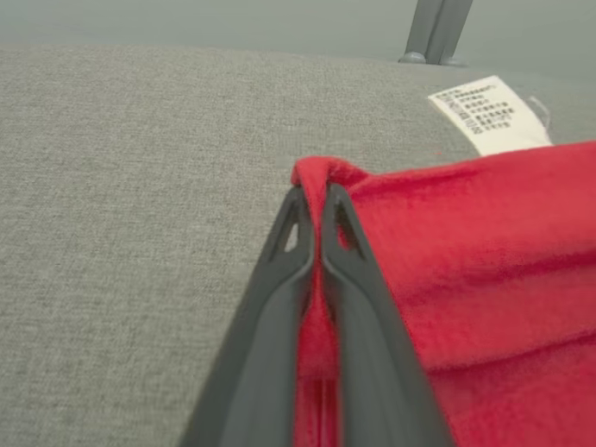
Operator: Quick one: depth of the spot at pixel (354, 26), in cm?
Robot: I'd say 53.6 cm.
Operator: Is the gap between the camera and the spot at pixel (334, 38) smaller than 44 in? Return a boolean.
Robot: True
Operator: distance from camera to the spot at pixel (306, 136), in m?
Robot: It's about 0.221 m away.
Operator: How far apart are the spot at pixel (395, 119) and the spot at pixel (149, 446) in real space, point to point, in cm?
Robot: The distance is about 19.5 cm.
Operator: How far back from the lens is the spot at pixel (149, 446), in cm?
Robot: Around 12.5 cm.
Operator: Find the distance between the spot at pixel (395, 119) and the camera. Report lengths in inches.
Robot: About 9.4 in from the camera.
